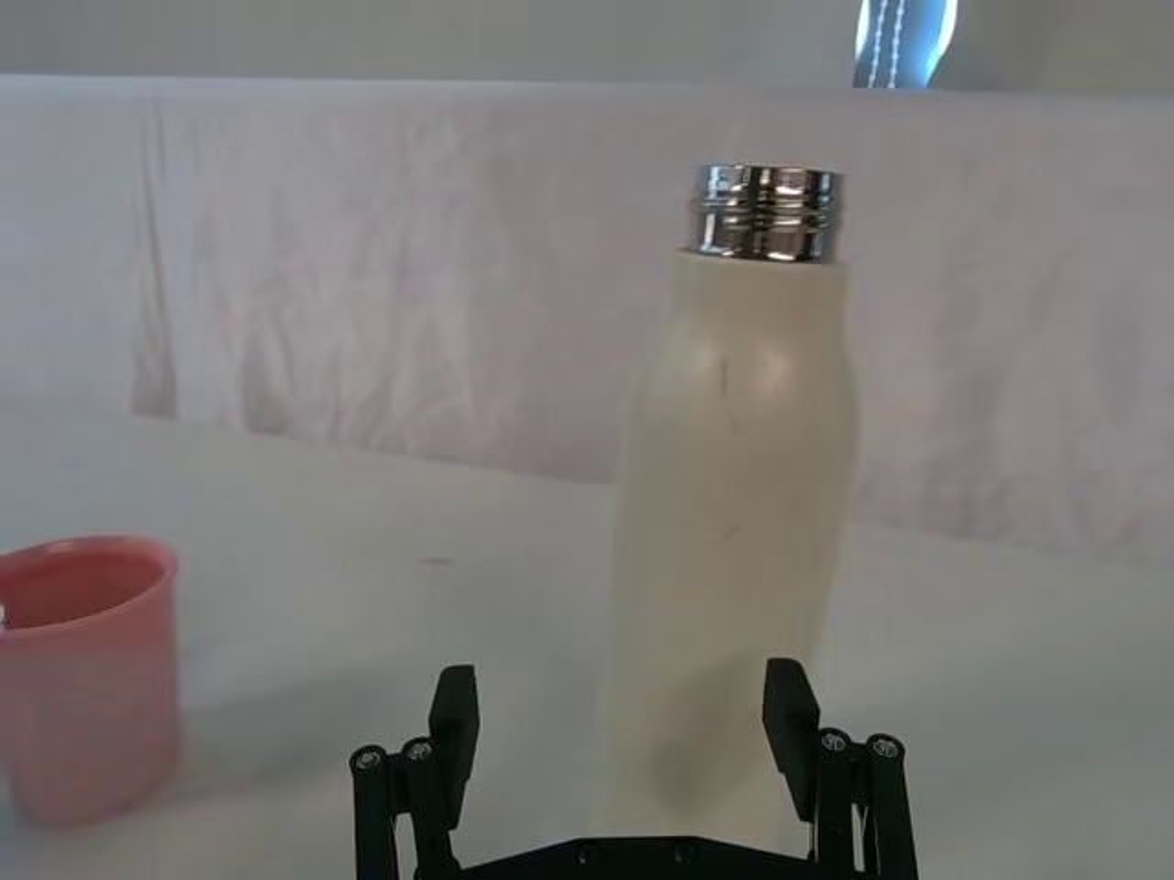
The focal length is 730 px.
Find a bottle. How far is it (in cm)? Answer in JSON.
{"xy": [736, 481], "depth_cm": 17.9}
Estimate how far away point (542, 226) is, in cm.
60.1
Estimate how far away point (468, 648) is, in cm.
36.6
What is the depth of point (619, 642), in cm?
21.2
